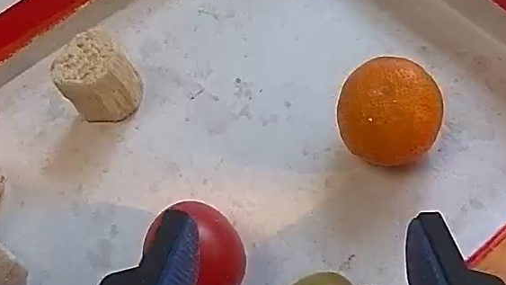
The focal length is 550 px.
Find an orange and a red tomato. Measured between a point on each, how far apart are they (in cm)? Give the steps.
Orange: at (391, 102), depth ≈ 16.6 cm
Red tomato: at (221, 248), depth ≈ 15.1 cm
Gap in the image plane ≈ 6.5 cm
Depth gap = 16.6 − 15.1 = 1.5 cm
Distance = √(gap in the image plane² + depth gap²) = √(6.5² + 1.5²) = 6.7 cm
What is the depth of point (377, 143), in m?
0.169
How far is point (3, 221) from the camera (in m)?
0.194
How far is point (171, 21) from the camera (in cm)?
24.8
